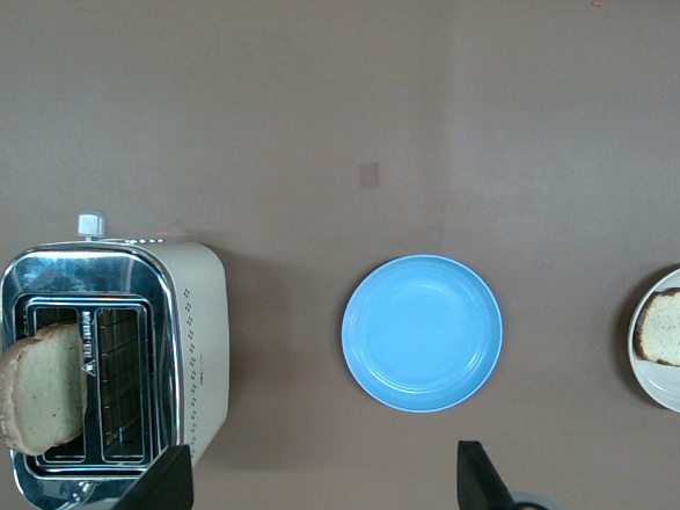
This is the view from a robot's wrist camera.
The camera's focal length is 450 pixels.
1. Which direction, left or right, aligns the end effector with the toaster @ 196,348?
Left for the toaster @ 196,348.
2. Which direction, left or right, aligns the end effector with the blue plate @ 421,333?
Right for the blue plate @ 421,333.
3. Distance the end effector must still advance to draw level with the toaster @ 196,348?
About 269 mm, forward only.
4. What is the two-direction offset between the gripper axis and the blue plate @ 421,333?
Move the gripper 92 mm right and 37 mm down.
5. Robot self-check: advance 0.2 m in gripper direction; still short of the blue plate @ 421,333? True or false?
True.
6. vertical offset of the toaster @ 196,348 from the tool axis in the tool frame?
For the arm to point straight at the toaster @ 196,348, its up/down shift in gripper coordinates is 25 mm down.
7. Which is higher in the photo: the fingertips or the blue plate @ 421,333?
In the photo, the blue plate @ 421,333 appears higher than the fingertips.
